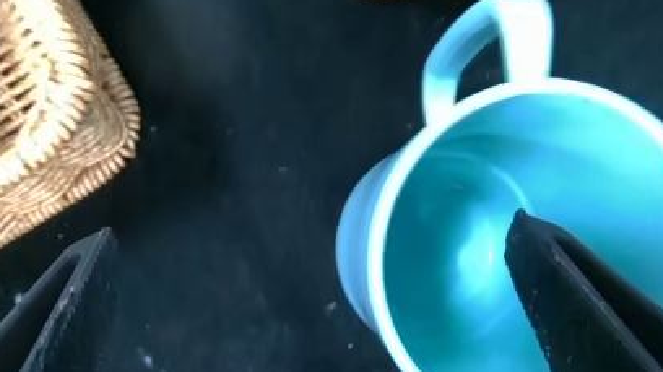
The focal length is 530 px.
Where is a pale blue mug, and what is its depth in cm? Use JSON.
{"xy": [452, 275], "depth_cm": 20.3}
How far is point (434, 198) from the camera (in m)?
0.201
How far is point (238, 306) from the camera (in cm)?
21.1
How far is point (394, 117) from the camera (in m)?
0.209
